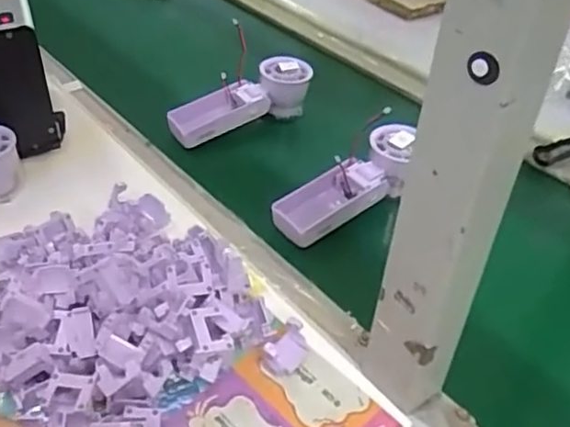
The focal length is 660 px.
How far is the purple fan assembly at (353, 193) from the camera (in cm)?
61.2
